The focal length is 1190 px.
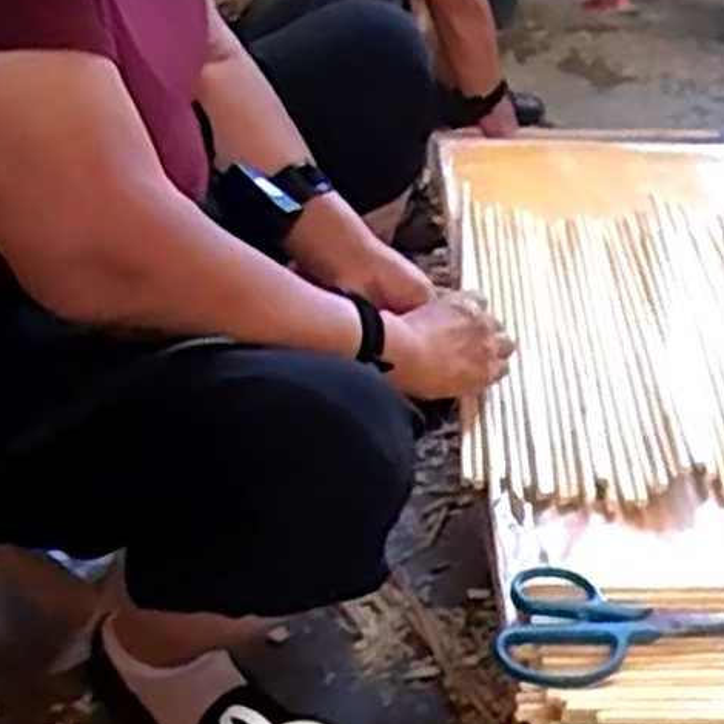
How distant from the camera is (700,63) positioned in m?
2.016

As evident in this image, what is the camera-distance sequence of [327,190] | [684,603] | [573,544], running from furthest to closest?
[327,190] > [573,544] > [684,603]

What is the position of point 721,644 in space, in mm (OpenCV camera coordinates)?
(221, 174, 707)

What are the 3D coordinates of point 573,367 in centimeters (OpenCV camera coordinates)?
(17.5, 0.5, 96.2)

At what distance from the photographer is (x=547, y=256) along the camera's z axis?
1.107 m

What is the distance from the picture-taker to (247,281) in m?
0.724

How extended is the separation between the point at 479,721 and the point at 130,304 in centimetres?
48.3

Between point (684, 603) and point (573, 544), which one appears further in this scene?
point (573, 544)

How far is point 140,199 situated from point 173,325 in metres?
0.082

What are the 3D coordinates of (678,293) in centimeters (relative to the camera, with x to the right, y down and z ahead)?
(28.5, -6.2, 104.1)

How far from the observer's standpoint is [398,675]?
40.24 inches

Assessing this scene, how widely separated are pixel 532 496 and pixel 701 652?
185 mm

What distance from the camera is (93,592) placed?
3.574ft

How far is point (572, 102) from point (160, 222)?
53.61 inches

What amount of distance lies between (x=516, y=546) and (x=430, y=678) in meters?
0.253

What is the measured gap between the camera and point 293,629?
1.065 metres

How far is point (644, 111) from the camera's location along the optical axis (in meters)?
1.896

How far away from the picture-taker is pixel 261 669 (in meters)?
1.045

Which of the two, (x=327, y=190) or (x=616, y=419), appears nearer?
(x=616, y=419)

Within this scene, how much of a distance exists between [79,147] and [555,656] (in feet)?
1.302

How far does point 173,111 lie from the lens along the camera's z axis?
863mm

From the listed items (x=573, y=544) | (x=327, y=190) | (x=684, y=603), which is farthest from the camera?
(x=327, y=190)
